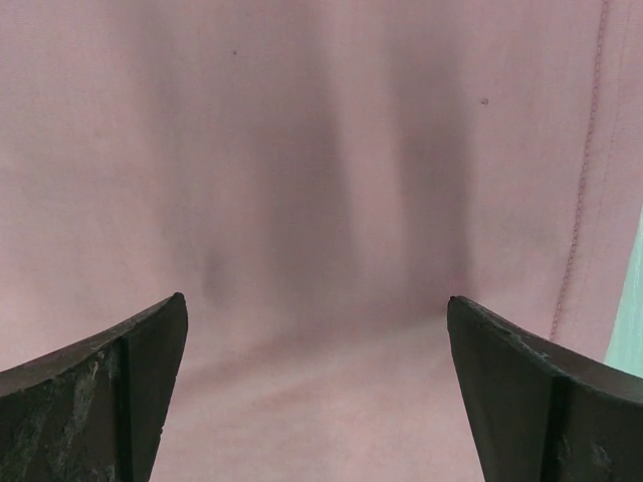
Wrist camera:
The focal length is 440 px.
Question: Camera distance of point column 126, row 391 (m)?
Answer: 0.101 m or so.

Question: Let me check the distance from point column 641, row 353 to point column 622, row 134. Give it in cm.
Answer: About 8.3 cm apart.

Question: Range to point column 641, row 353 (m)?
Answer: 0.158 m.

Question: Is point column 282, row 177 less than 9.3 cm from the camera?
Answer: no

